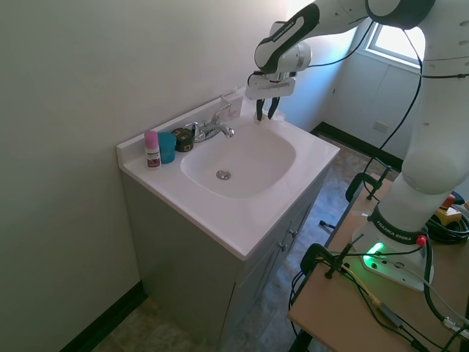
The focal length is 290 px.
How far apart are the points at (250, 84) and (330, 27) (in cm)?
34.4
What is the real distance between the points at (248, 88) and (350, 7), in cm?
42.6
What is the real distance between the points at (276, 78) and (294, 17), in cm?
26.6
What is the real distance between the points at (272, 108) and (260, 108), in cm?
5.9
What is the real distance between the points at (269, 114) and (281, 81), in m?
0.143
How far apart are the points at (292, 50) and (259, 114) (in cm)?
29.1
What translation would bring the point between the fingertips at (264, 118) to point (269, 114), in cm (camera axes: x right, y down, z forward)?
2.1, -1.8, 0.5
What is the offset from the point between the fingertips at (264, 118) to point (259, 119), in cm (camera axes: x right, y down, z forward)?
-2.2, 0.8, -2.4
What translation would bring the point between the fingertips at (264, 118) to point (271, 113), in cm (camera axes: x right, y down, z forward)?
2.8, -1.8, -1.0
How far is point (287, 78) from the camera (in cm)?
102.8
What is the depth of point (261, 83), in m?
0.999
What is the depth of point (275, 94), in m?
1.061
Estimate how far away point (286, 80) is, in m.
1.030
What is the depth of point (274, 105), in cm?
110.3
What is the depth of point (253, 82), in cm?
98.2
